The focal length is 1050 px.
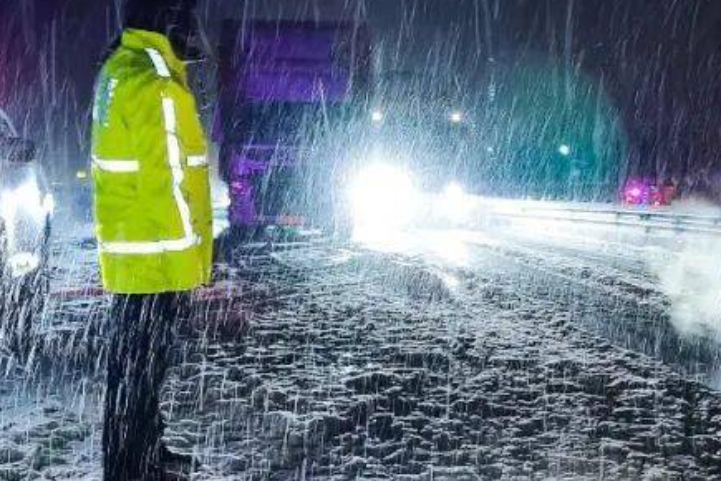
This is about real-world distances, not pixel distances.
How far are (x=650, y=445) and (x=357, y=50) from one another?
59.2 feet

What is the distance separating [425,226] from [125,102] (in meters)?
26.4

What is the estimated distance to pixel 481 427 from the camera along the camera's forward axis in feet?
17.8

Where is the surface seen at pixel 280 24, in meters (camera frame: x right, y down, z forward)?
(-1.50, -4.33, 22.10)

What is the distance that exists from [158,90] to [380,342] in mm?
3816

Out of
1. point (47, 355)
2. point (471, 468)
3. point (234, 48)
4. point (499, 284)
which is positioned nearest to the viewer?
point (471, 468)

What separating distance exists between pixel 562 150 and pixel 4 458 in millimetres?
69770

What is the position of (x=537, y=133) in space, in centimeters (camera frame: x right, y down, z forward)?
(1264, -766, 7457)

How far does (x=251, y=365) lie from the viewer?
7.29 m

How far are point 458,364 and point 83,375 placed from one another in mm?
2393

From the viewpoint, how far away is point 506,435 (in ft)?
17.2

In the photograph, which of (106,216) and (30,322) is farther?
(30,322)

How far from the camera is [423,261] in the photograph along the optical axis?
16.4 meters

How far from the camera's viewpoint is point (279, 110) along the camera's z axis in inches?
847

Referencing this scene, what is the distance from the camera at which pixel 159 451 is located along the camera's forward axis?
4.93 m

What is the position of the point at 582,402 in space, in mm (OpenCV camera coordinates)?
(1269, 931, 5917)

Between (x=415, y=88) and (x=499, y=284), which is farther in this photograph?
(x=415, y=88)

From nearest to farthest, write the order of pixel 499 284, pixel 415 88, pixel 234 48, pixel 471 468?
pixel 471 468
pixel 499 284
pixel 234 48
pixel 415 88

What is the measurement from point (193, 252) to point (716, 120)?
236 feet

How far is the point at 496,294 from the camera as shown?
37.4 feet

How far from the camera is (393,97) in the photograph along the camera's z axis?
28.1 metres

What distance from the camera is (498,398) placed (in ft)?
19.9

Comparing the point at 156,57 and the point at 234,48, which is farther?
the point at 234,48
